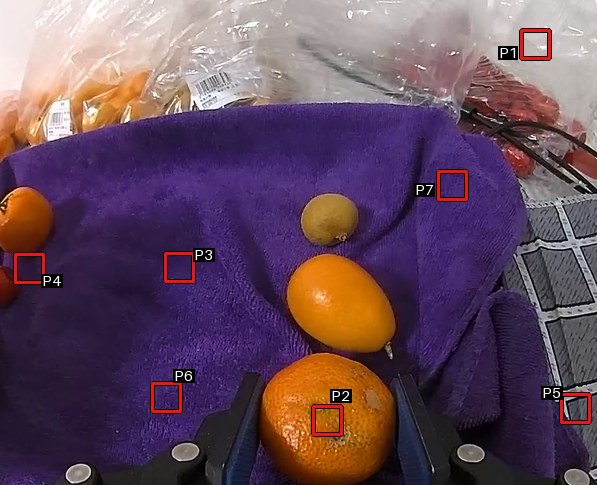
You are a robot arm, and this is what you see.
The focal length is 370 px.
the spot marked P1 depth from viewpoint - 22.0 centimetres.
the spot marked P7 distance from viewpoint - 15.9 centimetres.
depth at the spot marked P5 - 10.9 centimetres.
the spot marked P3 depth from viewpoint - 16.9 centimetres.
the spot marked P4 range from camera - 18.2 centimetres.
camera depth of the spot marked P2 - 8.8 centimetres.
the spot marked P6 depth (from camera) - 13.0 centimetres.
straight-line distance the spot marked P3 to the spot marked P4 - 11.2 centimetres.
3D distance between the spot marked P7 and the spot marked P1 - 19.3 centimetres.
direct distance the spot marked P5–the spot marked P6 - 17.2 centimetres.
